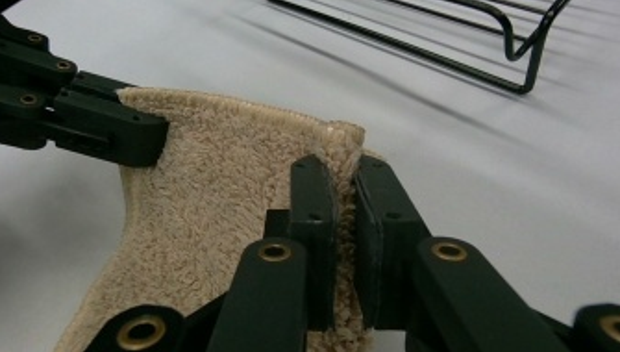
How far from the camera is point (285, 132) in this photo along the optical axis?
124 millimetres

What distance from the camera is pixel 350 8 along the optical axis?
265mm

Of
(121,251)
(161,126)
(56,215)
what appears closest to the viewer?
(161,126)

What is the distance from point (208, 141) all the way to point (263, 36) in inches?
5.92

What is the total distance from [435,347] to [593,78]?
7.02 inches

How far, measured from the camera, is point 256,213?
0.139 m

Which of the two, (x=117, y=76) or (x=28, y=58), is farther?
(x=117, y=76)

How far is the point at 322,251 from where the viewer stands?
0.078 m

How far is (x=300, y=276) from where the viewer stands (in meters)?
0.064

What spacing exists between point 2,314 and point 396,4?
0.932ft

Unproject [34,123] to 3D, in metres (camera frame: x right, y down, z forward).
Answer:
(-0.098, -0.019, 0.139)

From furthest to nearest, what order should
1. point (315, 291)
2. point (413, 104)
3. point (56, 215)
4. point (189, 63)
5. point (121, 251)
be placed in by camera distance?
point (189, 63)
point (56, 215)
point (413, 104)
point (121, 251)
point (315, 291)

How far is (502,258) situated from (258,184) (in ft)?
0.319

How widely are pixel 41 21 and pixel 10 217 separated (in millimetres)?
245

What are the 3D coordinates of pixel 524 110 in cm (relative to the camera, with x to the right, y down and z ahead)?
(10.0, -3.1, 18.7)

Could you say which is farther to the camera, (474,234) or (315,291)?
(474,234)

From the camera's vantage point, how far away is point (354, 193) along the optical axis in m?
0.100

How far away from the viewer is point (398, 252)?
0.078 m

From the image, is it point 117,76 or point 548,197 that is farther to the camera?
point 117,76

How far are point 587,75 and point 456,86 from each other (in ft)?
0.190

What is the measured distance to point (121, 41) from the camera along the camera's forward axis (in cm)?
32.4

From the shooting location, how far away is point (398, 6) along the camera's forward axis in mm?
253

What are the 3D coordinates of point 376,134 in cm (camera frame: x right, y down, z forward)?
(3.3, -2.1, 20.3)
